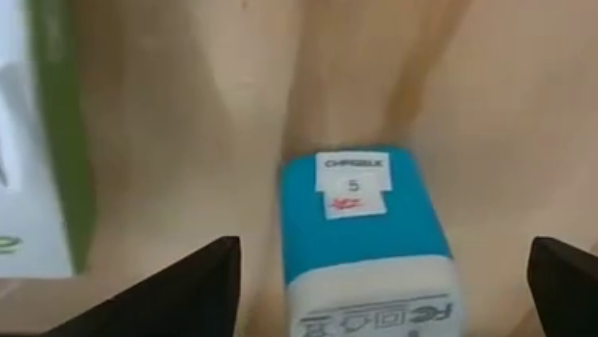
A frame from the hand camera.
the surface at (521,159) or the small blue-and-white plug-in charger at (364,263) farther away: The surface at (521,159).
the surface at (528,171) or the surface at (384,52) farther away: The surface at (528,171).
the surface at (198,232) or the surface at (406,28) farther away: The surface at (198,232).
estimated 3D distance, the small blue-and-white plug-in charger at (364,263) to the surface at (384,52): 1.6 inches.
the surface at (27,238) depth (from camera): 3.9 inches.
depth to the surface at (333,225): 3.6 inches.
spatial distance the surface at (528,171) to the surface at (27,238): 4.4 inches.
